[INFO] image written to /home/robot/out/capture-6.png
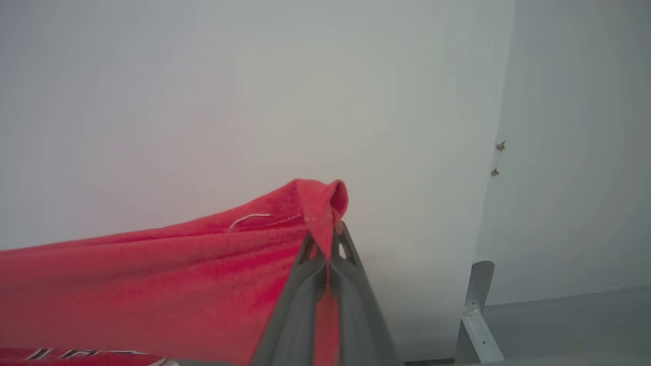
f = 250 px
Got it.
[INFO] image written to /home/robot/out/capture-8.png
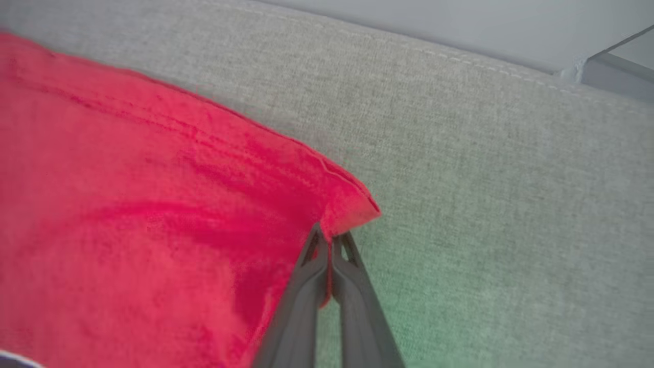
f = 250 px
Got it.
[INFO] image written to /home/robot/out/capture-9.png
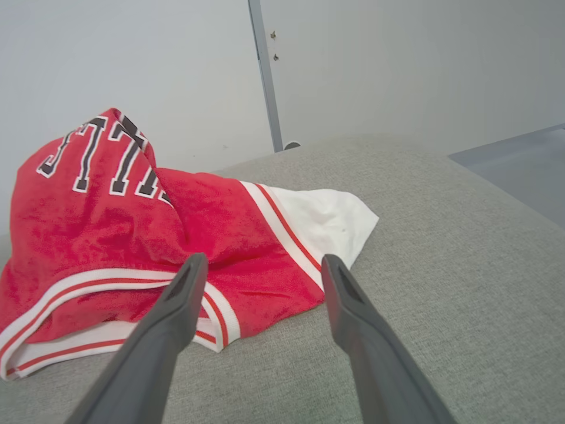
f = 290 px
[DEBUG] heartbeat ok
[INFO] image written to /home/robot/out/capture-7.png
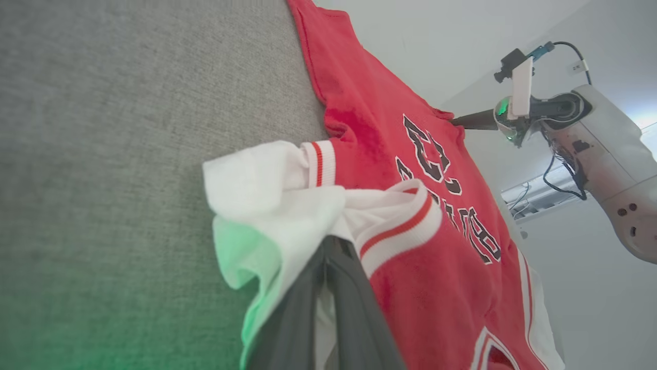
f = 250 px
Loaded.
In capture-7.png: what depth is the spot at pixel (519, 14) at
53.0 cm
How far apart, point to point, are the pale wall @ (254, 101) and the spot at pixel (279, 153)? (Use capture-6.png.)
5.3 cm
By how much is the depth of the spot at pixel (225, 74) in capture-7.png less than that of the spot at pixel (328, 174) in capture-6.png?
14.3 cm
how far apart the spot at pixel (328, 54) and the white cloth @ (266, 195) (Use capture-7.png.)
13.9 cm
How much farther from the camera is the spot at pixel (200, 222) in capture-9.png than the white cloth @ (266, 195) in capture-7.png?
11.8 cm
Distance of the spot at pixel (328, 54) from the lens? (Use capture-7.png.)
18.7 cm
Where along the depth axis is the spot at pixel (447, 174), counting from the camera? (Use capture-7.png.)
27.2 cm
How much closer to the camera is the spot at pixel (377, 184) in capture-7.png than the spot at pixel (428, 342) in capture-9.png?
2.6 cm
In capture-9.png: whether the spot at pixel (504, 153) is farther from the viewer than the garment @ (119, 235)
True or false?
True
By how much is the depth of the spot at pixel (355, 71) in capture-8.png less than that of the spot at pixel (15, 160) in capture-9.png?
36.0 cm
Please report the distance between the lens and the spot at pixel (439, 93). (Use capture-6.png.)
21.8 cm
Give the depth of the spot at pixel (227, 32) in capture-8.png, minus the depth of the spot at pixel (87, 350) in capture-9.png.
-4.3 cm
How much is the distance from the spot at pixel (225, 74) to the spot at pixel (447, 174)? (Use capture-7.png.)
23.4 cm
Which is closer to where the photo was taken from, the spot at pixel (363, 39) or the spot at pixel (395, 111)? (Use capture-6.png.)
The spot at pixel (363, 39)
